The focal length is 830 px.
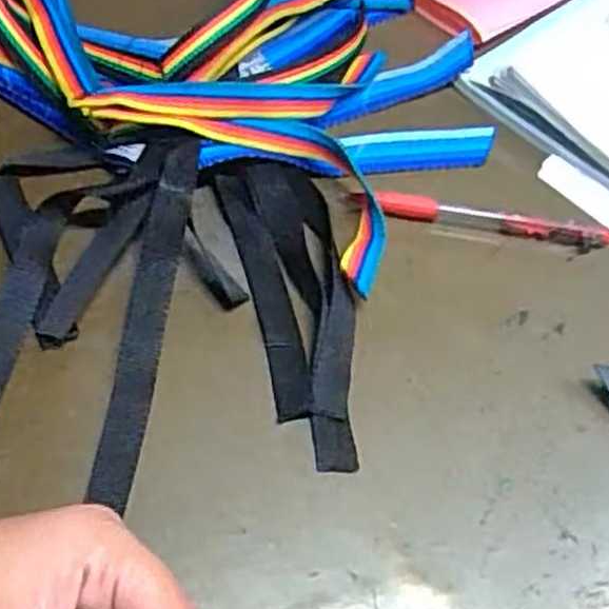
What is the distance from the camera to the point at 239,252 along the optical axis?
385mm

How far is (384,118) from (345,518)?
0.23 metres

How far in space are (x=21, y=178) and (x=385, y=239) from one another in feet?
0.57

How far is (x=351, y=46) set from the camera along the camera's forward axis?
45.6 centimetres

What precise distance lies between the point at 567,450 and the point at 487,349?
0.179 ft

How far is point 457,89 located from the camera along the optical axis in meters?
0.47

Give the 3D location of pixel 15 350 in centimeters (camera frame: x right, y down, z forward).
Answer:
(-12.2, 1.9, 34.4)

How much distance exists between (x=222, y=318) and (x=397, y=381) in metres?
0.08

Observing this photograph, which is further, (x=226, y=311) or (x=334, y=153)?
(x=334, y=153)

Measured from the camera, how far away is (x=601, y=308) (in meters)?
0.41

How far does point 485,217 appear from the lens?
0.42m

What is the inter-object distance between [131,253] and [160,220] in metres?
0.02

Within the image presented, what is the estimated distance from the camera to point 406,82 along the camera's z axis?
0.47 m

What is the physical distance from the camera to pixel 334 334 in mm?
368

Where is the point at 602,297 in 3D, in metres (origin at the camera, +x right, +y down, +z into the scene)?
(0.143, -0.004, 0.411)

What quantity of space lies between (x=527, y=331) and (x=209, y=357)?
149 millimetres

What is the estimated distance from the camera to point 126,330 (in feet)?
1.16

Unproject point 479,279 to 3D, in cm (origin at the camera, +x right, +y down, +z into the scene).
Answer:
(8.4, -1.3, 40.6)

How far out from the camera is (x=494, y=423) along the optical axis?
362mm
